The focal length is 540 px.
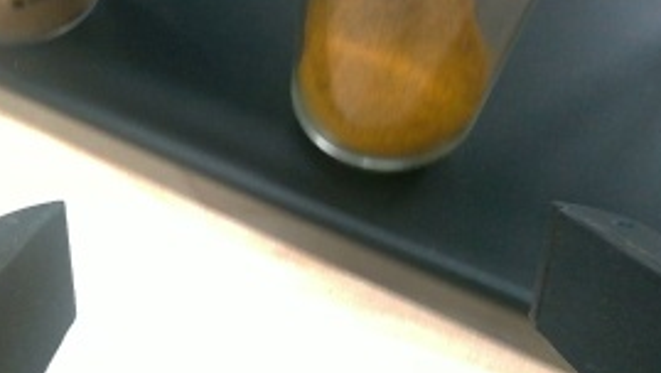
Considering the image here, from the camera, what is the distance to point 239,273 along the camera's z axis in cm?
16.1

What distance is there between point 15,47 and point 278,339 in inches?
6.01

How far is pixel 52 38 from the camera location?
199mm

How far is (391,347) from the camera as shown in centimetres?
15.5

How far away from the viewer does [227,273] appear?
16.0 centimetres

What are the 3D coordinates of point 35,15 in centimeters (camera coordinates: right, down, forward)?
(-11.4, -6.6, 19.3)

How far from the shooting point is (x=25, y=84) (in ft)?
0.607

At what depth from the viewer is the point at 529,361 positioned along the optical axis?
15.9 cm

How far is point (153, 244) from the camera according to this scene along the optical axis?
0.533ft

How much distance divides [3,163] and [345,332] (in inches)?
5.02

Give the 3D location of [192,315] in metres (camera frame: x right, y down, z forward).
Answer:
(-0.040, 0.038, 0.152)

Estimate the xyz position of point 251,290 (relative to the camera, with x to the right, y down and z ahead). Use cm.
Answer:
(-2.4, 3.1, 15.9)

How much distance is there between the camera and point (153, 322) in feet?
0.487

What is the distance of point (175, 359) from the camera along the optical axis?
0.144 m
